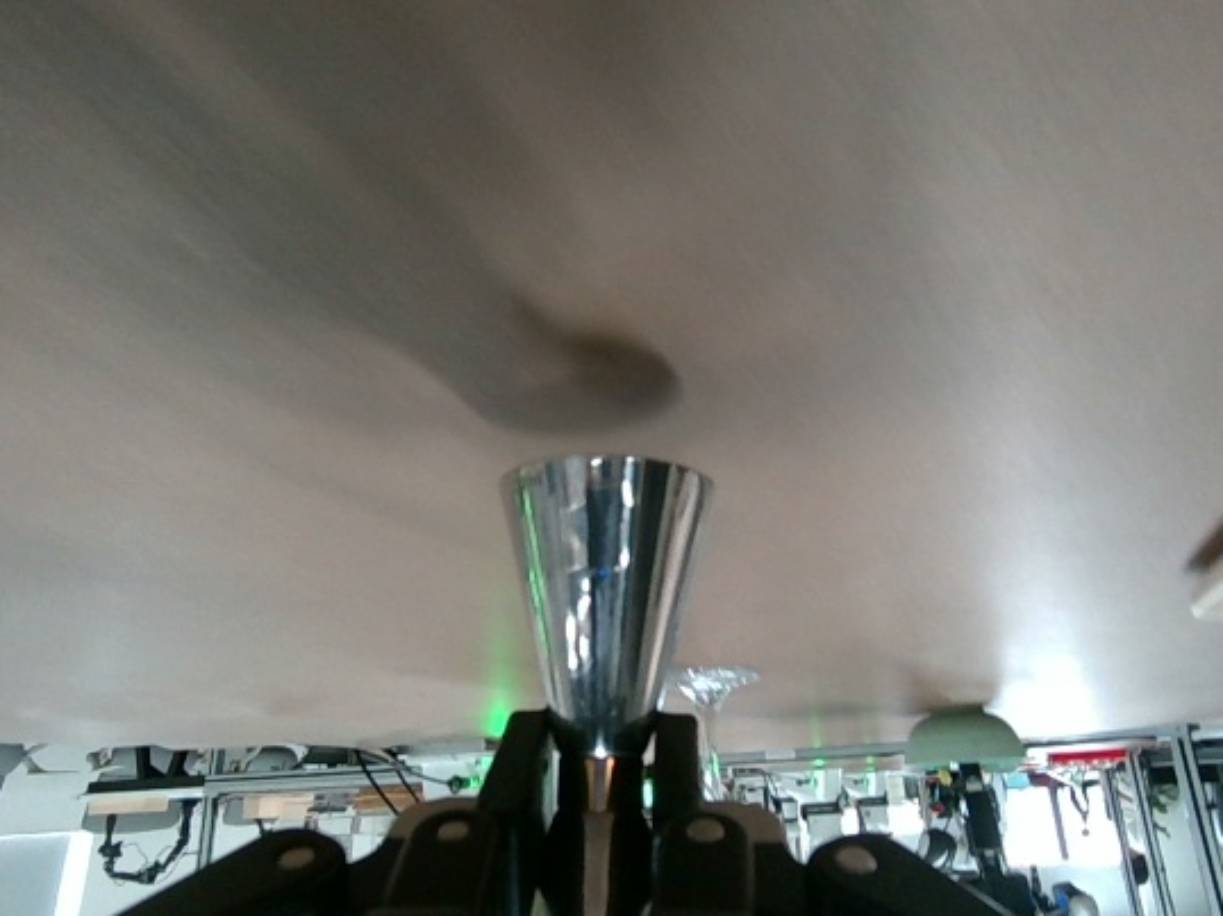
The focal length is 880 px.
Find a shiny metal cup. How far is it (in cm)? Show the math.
Position in the image: (603, 569)
Edges: (556, 718), (616, 456)
Apparent size = sqrt((616 - 556)^2 + (718 - 456)^2) = 269 px
Real size: about 4.4 cm
Distance from the camera = focal length * real size / apparent size = 880 * 4.4 / 269 = 14.4 cm
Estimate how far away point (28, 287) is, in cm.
12.3
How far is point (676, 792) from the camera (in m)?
0.131
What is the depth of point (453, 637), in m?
0.392
